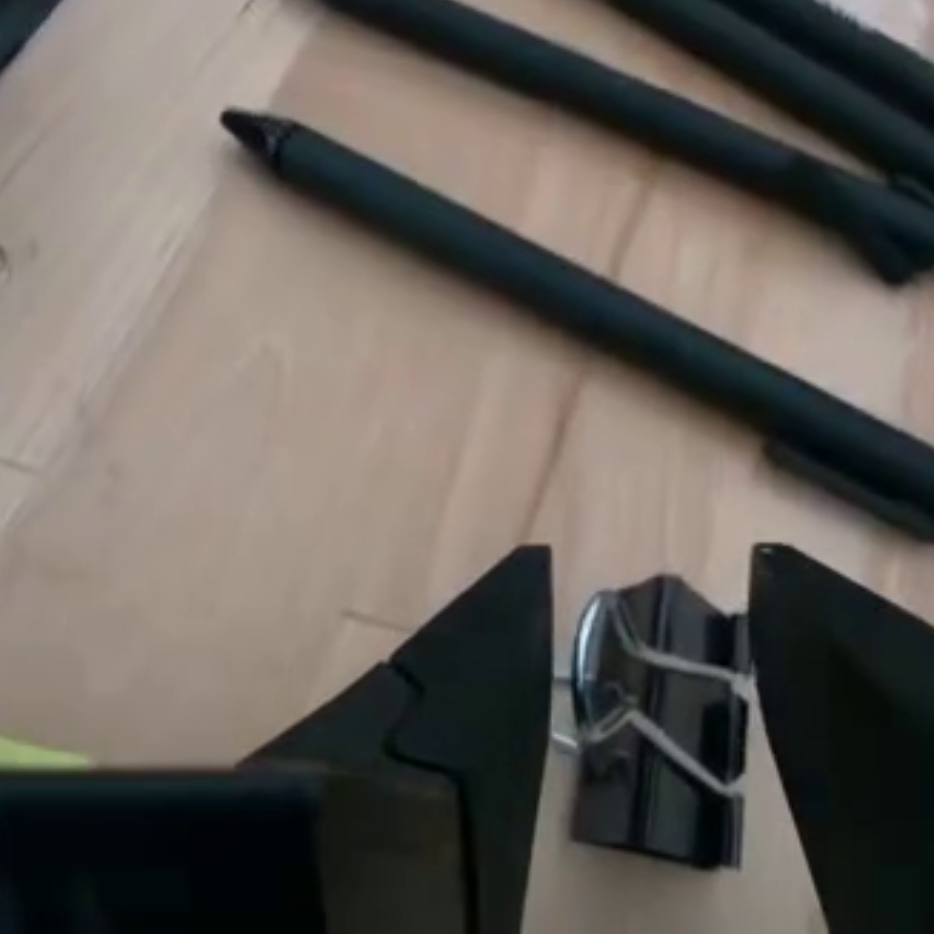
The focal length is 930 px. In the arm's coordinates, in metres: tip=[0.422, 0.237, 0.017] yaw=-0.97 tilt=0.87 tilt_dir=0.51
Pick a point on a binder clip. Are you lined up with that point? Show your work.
Binder clip: pixel (658, 681)
Going straight down, the gripper lands at: (624, 620)
Offset right in the image ~ 0.004 m
Offset up in the image ~ -0.009 m
Image right, in the arm's axes = (cos(yaw), sin(yaw)) = (cos(-0.97), sin(-0.97)) = (0.565, -0.825)
Image up, in the arm's axes = (-sin(yaw), cos(yaw)) = (0.825, 0.565)
Move = offset right * image right + offset up * image up = 0.004 * (0.565, -0.825) + (-0.009) * (0.825, 0.565) = (-0.005, -0.008) m
New position = tip + move = (0.422, 0.237) + (-0.005, -0.008) = (0.417, 0.229) m
Distance to move = sqrt((-0.005)**2 + (-0.008)**2) = 0.009 m
Lined up (within 0.02 m)? 0.009 < 0.02, so yes
